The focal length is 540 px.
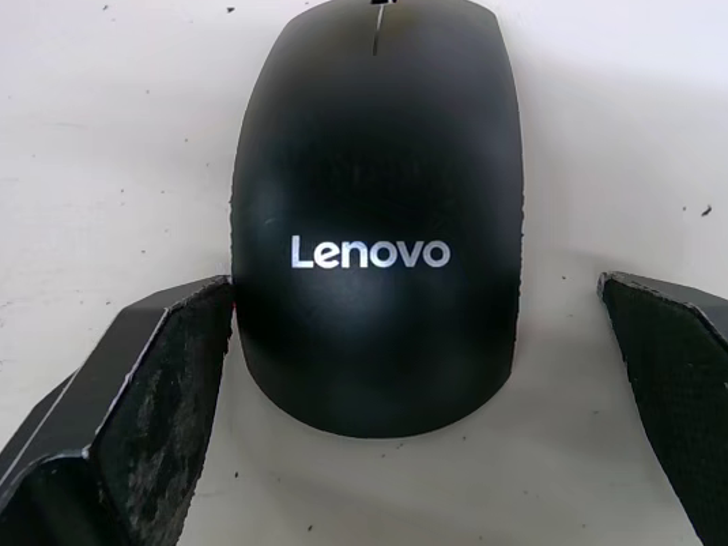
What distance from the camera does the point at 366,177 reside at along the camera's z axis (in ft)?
0.296

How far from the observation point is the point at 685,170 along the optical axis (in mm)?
108

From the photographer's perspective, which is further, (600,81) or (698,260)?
(600,81)

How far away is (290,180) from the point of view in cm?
9.4

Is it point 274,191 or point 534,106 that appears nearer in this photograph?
point 274,191

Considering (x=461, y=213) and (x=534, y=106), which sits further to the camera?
(x=534, y=106)

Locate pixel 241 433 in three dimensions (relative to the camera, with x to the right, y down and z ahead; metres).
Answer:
(-0.023, 0.030, 0.099)

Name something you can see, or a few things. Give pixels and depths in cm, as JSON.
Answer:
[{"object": "mouse cover", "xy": [380, 209], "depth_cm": 8.8}]

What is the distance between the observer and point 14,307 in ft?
0.364

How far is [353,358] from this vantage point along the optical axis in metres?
0.087

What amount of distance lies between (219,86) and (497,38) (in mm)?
68

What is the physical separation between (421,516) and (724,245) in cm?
7.5

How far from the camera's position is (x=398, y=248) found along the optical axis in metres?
0.086

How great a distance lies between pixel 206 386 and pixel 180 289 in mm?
17

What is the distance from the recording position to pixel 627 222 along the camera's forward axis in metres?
0.104

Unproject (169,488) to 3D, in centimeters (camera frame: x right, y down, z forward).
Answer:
(-2.5, 2.8, 7.0)

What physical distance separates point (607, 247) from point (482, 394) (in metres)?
0.038

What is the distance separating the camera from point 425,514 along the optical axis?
0.090 meters
